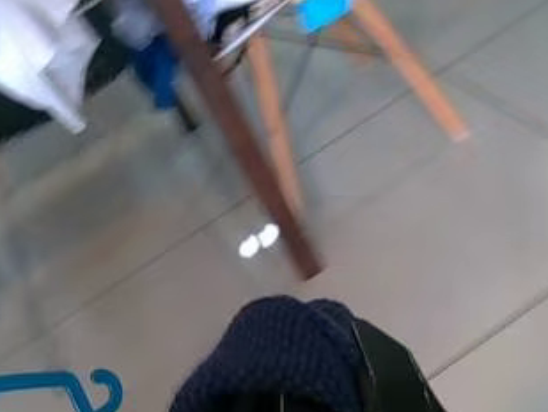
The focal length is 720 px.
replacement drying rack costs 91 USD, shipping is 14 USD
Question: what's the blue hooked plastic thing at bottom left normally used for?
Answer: hanging up clothes

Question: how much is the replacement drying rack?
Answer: The replacement drying rack costs 91 USD.

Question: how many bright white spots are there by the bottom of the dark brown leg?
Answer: There are two bright white spots.

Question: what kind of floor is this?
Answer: grey tiled floor

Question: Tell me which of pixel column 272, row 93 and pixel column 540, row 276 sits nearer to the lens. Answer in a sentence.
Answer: Pixel column 540, row 276 is closest.

